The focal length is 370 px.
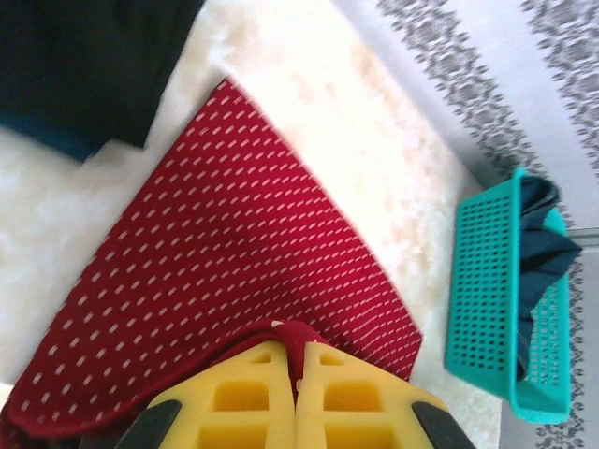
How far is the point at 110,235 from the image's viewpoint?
258 millimetres

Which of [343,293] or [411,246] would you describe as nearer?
[343,293]

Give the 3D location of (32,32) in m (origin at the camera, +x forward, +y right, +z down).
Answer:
(0.194, -0.139, -0.104)

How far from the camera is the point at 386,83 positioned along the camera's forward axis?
20.46 inches

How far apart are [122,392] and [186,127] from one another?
0.20 m

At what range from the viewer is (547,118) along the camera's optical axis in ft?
1.77

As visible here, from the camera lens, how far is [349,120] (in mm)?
457

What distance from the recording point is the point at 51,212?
0.24 metres

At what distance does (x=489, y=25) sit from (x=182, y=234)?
440mm

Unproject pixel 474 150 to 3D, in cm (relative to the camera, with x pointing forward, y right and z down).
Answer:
(64.0, 31.6, -13.6)

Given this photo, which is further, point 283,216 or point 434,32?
point 434,32

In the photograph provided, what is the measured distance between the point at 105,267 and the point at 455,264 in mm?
514

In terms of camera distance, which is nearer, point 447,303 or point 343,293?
point 343,293

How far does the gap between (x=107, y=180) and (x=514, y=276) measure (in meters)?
0.50

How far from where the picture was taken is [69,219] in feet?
0.81

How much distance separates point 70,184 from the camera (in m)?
0.25

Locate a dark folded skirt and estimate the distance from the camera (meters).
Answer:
(75, 65), 0.202 meters

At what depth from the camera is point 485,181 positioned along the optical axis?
697mm
